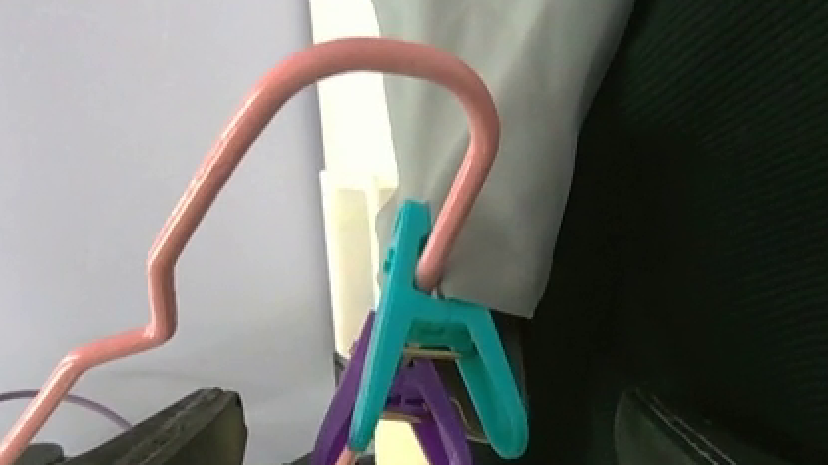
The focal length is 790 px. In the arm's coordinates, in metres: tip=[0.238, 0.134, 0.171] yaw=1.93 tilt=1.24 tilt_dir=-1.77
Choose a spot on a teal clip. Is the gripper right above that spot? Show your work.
Teal clip: at (439, 336)
Where the gripper would land: (553, 363)
Error right in the picture ~ 0.011 m (as if seen from straight overhead; perspective puts the point's pixel left of the landing spot)
Error up in the picture ~ 0.014 m
Picture right, in the arm's axes = (cos(yaw), sin(yaw)) = (cos(1.93), sin(1.93)) = (-0.352, 0.936)
Picture up, in the arm's axes = (-sin(yaw), cos(yaw)) = (-0.936, -0.352)
Move = error right * picture right + error up * picture up = 0.011 * (-0.352, 0.936) + 0.014 * (-0.936, -0.352) = (-0.017, 0.005) m
Target = tip + move = (0.238, 0.134) + (-0.017, 0.005) = (0.221, 0.139) m
Distance to move = sqrt((-0.017)**2 + 0.005**2) = 0.018 m
Lined up (within 0.02 m)? 0.018 < 0.02, so yes
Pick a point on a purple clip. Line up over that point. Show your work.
Purple clip: at (441, 440)
Where the gripper would land: (553, 363)
Error right in the picture ~ 0.005 m (as if seen from straight overhead; perspective puts the point's pixel left of the landing spot)
Error up in the picture ~ -0.010 m
Picture right, in the arm's axes = (cos(yaw), sin(yaw)) = (cos(1.93), sin(1.93)) = (-0.352, 0.936)
Picture up, in the arm's axes = (-sin(yaw), cos(yaw)) = (-0.936, -0.352)
Move = error right * picture right + error up * picture up = 0.005 * (-0.352, 0.936) + (-0.010) * (-0.936, -0.352) = (0.008, 0.008) m
Target = tip + move = (0.238, 0.134) + (0.008, 0.008) = (0.246, 0.142) m
Distance to move = sqrt(0.008**2 + 0.008**2) = 0.011 m
Lined up before the move (within 0.02 m)? 0.011 < 0.02, so yes
